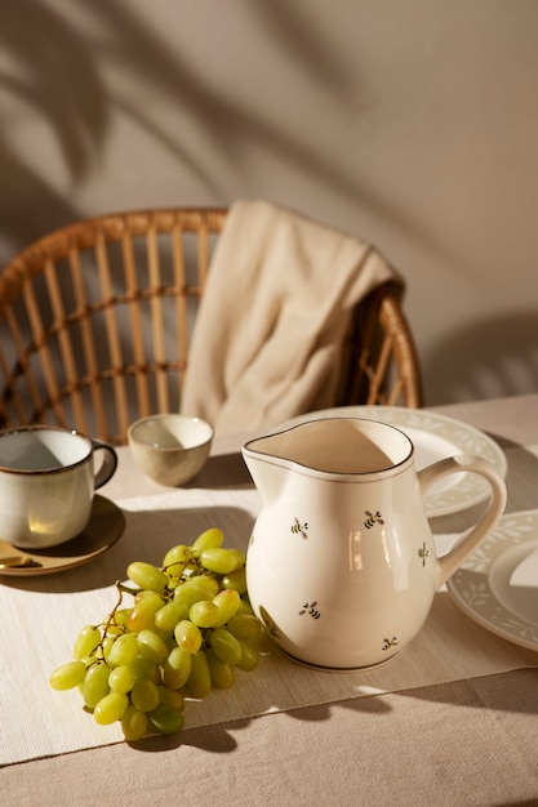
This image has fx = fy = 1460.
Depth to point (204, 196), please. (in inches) 83.7 in
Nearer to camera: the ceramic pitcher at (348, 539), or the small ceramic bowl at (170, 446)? The ceramic pitcher
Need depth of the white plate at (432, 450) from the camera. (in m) 1.401 m
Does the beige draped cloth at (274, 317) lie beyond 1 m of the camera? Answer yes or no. Yes
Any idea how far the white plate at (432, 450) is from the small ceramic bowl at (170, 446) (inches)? 9.8 in
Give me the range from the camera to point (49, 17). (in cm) 194.0 cm
